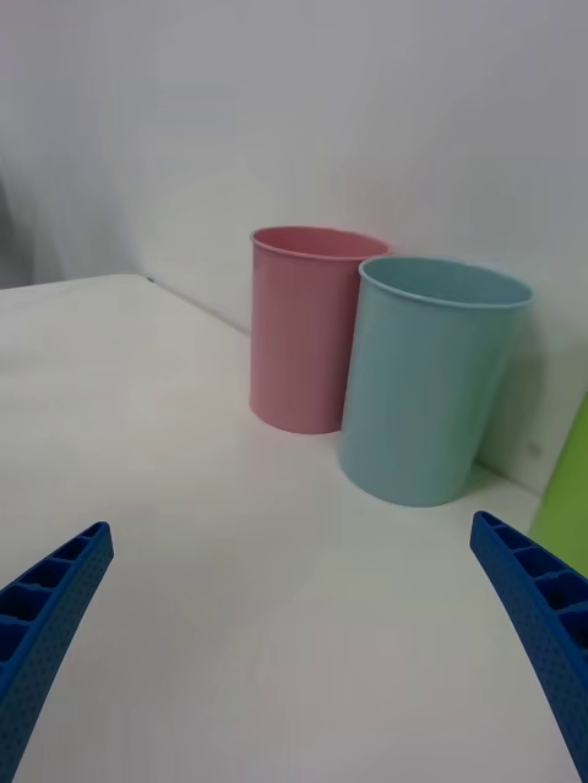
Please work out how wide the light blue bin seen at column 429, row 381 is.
Approx. 5.6 inches

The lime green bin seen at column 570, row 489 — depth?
Approx. 14.3 inches

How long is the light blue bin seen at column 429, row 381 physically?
Approx. 10.4 inches

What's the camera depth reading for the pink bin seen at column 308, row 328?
Approx. 20.8 inches

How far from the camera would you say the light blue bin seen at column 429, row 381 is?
Approx. 16.8 inches

